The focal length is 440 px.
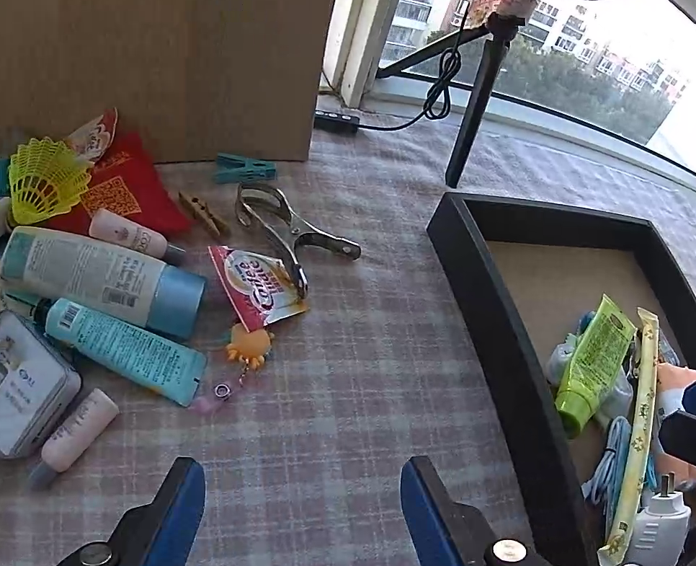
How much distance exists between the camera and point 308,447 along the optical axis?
0.828ft

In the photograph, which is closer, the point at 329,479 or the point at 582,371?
the point at 329,479

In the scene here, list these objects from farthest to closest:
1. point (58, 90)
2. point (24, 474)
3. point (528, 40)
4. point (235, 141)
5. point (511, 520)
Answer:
point (528, 40), point (235, 141), point (58, 90), point (511, 520), point (24, 474)

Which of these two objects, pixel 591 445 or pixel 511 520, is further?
pixel 591 445

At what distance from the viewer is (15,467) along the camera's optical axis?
0.192 metres

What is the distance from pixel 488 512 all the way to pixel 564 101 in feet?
1.993

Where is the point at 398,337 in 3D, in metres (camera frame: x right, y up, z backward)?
(0.037, -0.038, -0.317)

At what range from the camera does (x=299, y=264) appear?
1.013ft

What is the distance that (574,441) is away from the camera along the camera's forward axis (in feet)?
0.987

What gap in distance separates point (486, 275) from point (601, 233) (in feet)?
0.767

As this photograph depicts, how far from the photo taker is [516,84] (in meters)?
0.565

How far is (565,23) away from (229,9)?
46.1 centimetres

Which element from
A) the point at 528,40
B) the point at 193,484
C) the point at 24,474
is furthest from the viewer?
the point at 528,40

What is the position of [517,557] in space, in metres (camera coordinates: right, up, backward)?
(0.034, -0.050, -0.068)

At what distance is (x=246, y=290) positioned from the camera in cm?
27.8

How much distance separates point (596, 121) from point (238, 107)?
0.599 meters

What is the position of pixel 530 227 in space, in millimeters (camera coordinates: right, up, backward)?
(177, 58, -404)

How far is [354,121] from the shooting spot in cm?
44.1

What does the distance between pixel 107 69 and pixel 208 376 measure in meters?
0.260

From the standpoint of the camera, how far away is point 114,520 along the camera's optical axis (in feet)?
0.641

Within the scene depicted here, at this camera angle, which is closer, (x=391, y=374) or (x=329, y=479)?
(x=329, y=479)

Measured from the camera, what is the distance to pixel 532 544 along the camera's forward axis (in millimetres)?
245

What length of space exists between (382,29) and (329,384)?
37.8 centimetres
